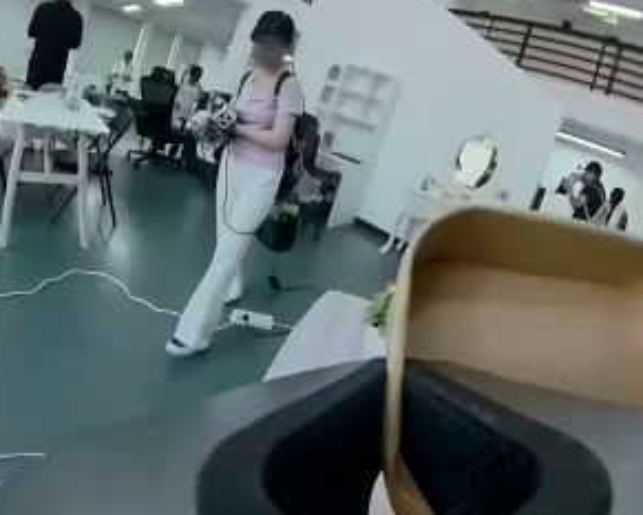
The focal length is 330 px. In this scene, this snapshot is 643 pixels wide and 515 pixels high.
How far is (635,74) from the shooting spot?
284.3 centimetres

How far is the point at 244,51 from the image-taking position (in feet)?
13.371

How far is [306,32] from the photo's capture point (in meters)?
4.159

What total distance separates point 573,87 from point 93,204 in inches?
226.96

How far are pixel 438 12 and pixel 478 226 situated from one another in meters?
4.291

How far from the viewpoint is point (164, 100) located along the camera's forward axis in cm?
378.4

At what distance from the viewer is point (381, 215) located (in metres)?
4.012

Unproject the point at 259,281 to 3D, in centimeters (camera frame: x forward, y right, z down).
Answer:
(239.7, -43.6, 17.4)

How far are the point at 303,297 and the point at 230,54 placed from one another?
370.0 centimetres

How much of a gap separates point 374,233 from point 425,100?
1721 mm

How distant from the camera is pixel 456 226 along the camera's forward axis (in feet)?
0.413

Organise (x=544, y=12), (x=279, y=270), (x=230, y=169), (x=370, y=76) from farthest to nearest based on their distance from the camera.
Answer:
1. (x=544, y=12)
2. (x=370, y=76)
3. (x=279, y=270)
4. (x=230, y=169)

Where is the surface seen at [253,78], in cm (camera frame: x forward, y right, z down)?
(140.0, -33.8, -80.5)

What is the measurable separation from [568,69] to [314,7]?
152.84 inches

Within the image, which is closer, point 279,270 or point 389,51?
point 279,270

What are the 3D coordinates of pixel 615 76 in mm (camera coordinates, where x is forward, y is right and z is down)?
(3055, 3998, -2407)

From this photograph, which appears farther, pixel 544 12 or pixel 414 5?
pixel 544 12

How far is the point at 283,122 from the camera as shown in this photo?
140.8cm

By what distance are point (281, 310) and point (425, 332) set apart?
6.802 ft

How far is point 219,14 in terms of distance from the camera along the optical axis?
4185 mm

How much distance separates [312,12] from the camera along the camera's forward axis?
407.1 centimetres

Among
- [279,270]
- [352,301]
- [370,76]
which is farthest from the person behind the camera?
[370,76]

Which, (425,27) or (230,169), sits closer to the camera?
(230,169)
